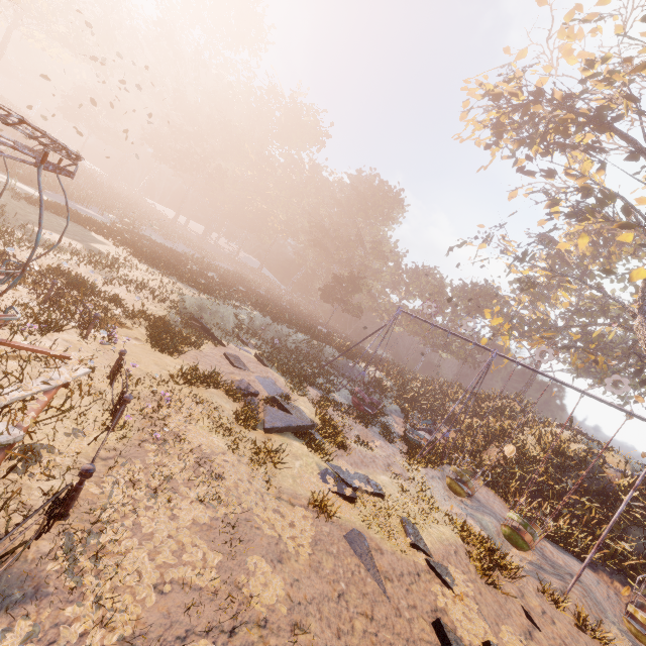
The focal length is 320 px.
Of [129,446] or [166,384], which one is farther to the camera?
[166,384]

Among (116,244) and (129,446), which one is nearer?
(129,446)

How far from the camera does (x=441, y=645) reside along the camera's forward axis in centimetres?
565

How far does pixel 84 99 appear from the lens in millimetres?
50438

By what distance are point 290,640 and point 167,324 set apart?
442 inches

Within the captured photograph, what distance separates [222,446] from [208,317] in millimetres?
12169

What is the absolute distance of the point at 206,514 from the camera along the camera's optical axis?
5203mm

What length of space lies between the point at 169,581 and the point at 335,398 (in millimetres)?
13921

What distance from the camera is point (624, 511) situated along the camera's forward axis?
1555 centimetres

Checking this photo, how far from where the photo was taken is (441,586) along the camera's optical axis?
23.5 feet

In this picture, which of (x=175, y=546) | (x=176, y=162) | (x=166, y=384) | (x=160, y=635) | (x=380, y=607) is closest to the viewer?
(x=160, y=635)

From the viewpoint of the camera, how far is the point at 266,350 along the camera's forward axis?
19.5m

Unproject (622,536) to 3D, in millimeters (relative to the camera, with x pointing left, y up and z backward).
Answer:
(-13783, -9831, -14875)

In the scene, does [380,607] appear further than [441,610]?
No

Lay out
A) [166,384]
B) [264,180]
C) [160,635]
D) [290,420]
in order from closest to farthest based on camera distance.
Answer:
1. [160,635]
2. [166,384]
3. [290,420]
4. [264,180]

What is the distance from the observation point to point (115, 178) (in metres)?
58.6

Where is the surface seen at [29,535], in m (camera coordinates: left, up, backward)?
(3.30, -2.39, -3.64)

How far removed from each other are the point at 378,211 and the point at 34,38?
54.4 m

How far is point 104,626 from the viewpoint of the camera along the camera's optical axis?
3.20 m

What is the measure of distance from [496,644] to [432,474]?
321 inches

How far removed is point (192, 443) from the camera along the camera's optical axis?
6648 millimetres

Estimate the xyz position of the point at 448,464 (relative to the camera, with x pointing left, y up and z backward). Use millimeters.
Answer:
(-6602, -7450, -16969)

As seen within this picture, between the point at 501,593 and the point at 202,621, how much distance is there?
8023mm
